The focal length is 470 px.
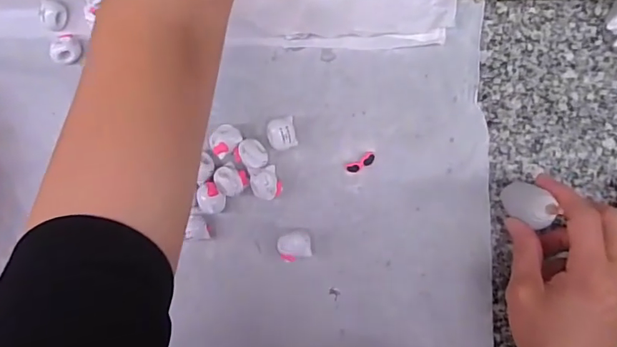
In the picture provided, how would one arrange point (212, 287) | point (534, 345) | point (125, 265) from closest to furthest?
point (125, 265) → point (534, 345) → point (212, 287)

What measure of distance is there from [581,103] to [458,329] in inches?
7.53

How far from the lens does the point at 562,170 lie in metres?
0.34

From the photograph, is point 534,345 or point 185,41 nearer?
point 185,41

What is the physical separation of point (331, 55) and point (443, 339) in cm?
23.7

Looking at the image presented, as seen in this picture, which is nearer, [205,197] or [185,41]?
[185,41]

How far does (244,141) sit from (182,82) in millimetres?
148

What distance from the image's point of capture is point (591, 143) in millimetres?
343

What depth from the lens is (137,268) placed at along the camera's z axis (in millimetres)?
205

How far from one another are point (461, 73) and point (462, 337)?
0.20 metres

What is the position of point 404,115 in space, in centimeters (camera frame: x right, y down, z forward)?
(7.5, -4.5, 36.3)

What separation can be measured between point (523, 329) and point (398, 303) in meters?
0.09

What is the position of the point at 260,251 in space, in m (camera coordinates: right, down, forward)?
(-0.039, 0.064, 0.380)

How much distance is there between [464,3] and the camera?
36.2 cm

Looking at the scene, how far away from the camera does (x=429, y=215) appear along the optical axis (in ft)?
1.17

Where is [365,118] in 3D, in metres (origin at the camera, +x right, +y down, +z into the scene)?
(0.045, -0.043, 0.369)

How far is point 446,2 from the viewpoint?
1.111 ft

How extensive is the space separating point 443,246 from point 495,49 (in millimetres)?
155

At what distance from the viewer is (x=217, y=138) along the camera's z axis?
0.37m

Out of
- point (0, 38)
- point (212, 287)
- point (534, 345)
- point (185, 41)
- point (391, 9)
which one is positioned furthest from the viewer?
point (0, 38)

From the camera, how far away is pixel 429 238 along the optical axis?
14.10 inches

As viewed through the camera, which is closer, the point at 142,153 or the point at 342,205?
the point at 142,153

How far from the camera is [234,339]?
0.38 meters
